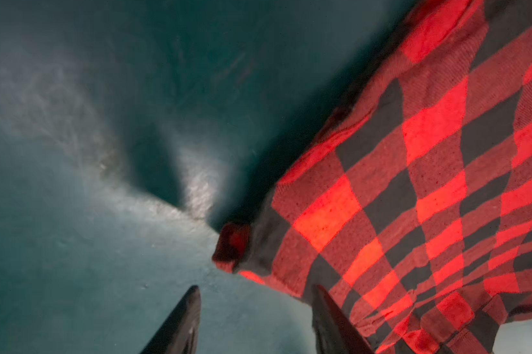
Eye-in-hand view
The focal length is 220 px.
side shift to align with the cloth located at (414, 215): Right by 0.126 metres
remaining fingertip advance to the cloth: 0.076 metres
